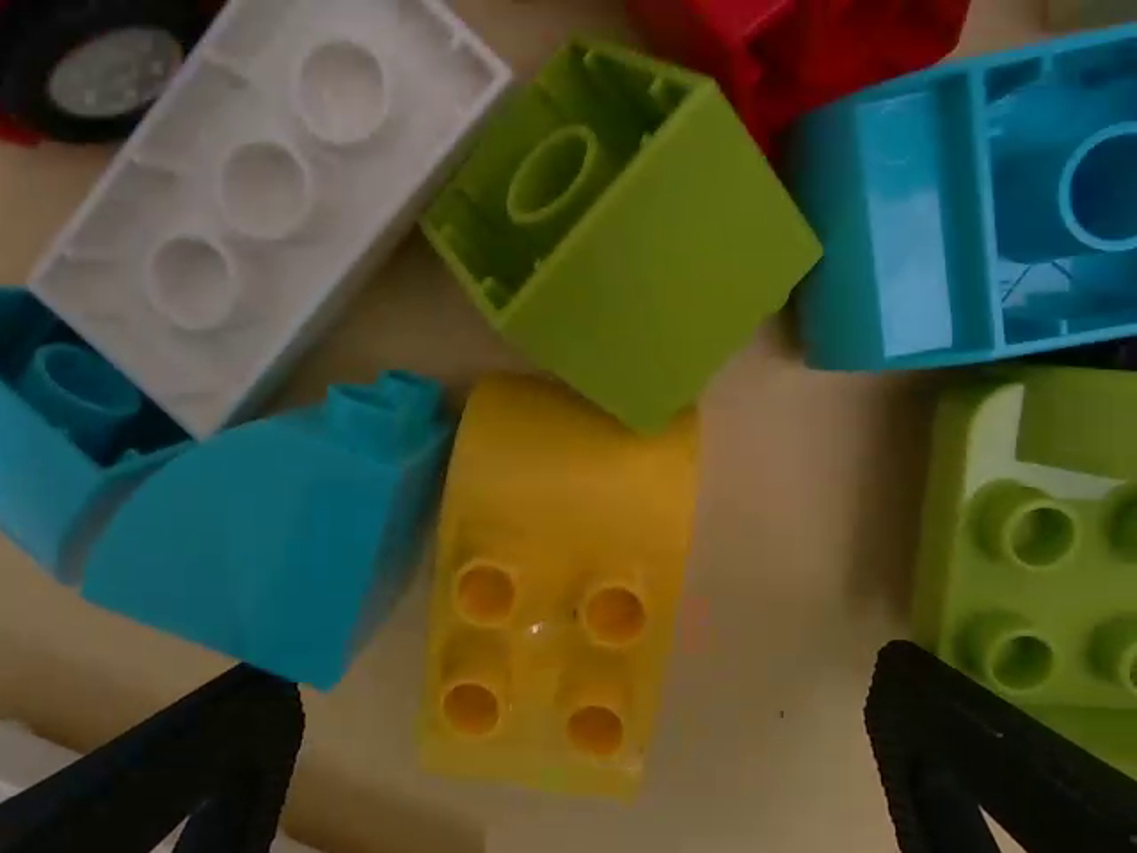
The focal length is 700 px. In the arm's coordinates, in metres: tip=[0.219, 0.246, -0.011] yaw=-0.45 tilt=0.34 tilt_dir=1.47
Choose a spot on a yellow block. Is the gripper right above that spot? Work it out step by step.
Yellow block: at (556, 569)
Where the gripper would land: (587, 685)
Gap right in the image: about -0.003 m
Gap up in the image: about 0.017 m
Image right, in the arm's axes = (cos(yaw), sin(yaw)) = (cos(-0.45), sin(-0.45)) = (0.900, -0.435)
Image up, in the arm's axes = (-sin(yaw), cos(yaw)) = (0.435, 0.900)
Move = gap right * image right + gap up * image up = -0.003 * (0.900, -0.435) + 0.017 * (0.435, 0.900) = (0.005, 0.017) m
Target = tip + move = (0.219, 0.246) + (0.005, 0.017) = (0.224, 0.263) m
Length of the move = sqrt(0.005^2 + 0.017^2) = 0.018 m
Lined up (within 0.02 m)? 0.018 < 0.02, so yes
